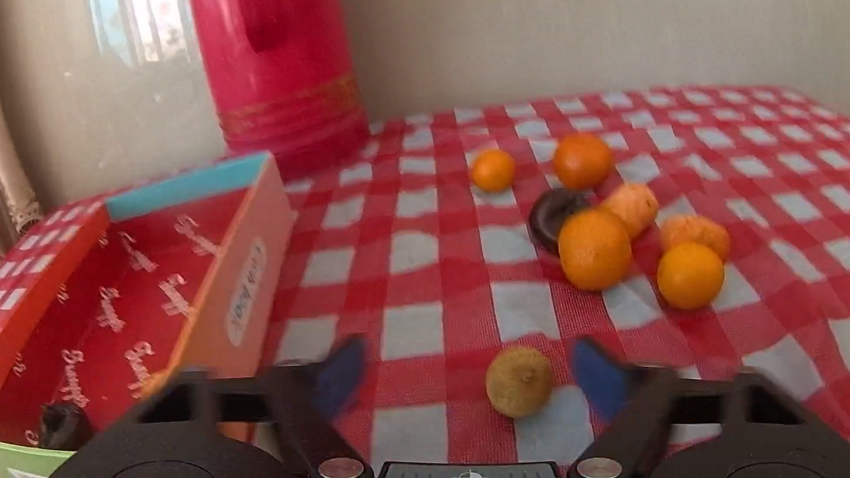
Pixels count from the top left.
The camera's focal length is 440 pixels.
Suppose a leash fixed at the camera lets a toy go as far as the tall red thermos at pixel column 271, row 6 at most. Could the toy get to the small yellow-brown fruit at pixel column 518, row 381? yes
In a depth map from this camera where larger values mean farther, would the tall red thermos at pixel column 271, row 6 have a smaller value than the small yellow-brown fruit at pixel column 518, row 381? no
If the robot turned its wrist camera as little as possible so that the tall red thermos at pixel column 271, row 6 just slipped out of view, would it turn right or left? right
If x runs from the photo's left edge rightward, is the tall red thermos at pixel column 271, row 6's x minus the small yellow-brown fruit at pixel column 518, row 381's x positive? no
